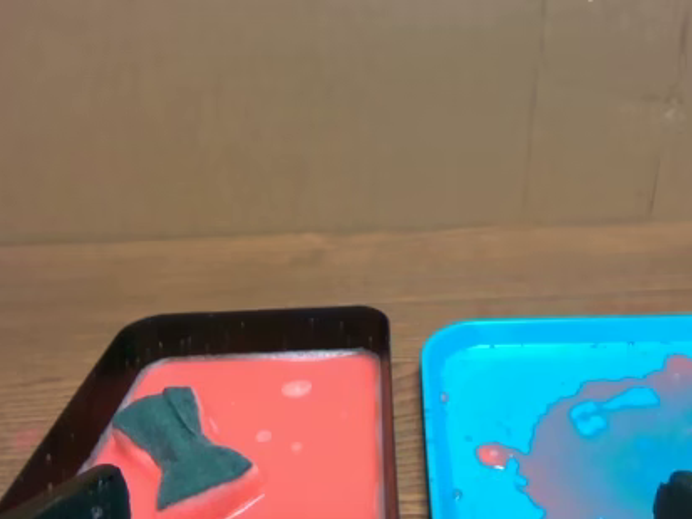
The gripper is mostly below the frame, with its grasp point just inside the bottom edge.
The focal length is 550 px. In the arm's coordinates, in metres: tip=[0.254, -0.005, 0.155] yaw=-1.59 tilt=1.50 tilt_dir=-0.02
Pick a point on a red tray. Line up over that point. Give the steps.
Red tray: pixel (309, 452)
Spot straight below the gripper: below the image
Offset right in the image ≈ -0.052 m
Offset up in the image ≈ 0.169 m
Image right, in the arm's axes = (cos(yaw), sin(yaw)) = (cos(-1.59), sin(-1.59)) = (-0.019, -1.000)
Image up, in the arm's axes = (-sin(yaw), cos(yaw)) = (1.000, -0.019)
Move = offset right × image right + offset up × image up = -0.052 × (-0.019, -1.000) + 0.169 × (1.000, -0.019) = (0.170, 0.049) m
Target = tip + move = (0.254, -0.005) + (0.170, 0.049) = (0.424, 0.044) m
Length of the move = √(0.170² + 0.049²) = 0.177 m
Lined up to begin with (within 0.02 m)? 0.177 ≥ 0.02, so no
